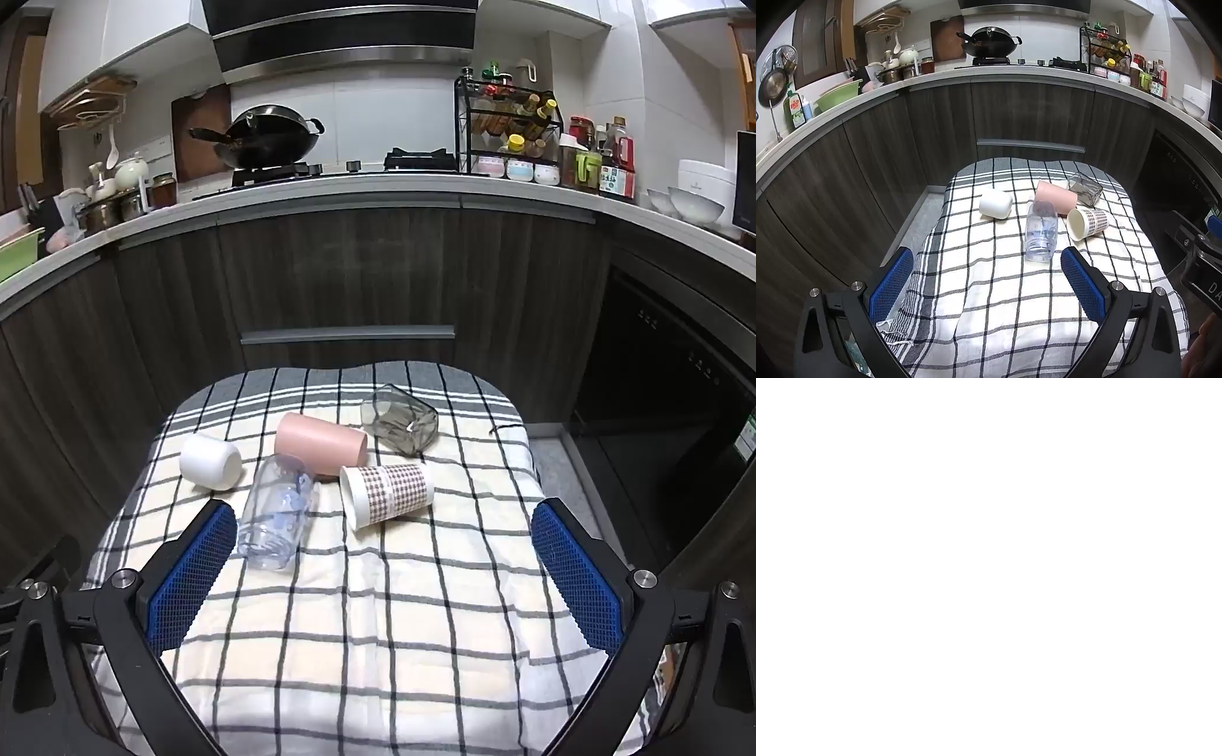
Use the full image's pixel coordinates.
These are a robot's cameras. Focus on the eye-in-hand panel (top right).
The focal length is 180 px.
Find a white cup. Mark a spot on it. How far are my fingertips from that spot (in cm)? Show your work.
Where the fingertips would meet: pixel (986, 244), depth ≈ 13.1 cm
White cup: pixel (995, 203), depth ≈ 40.6 cm
Forward = object depth - fingertip depth = 40.6 - 13.1 = 27.5 cm
Right of the fingertips ≈ 2.1 cm
Down from the fingertips ≈ -2.2 cm
Total distance = sqrt(forward^2 + right^2 + down^2) = sqrt(27.5^2 + 2.1^2 + (-2.2)^2) = 27.7 cm
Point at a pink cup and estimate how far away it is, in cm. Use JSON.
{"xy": [1056, 196], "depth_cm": 40.4}
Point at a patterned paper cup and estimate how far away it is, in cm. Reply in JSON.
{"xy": [1088, 224], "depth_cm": 33.3}
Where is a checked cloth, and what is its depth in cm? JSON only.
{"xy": [1007, 291], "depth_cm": 30.1}
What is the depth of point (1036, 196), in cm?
41.3
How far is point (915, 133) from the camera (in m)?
0.962
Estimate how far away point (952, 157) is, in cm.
103.4
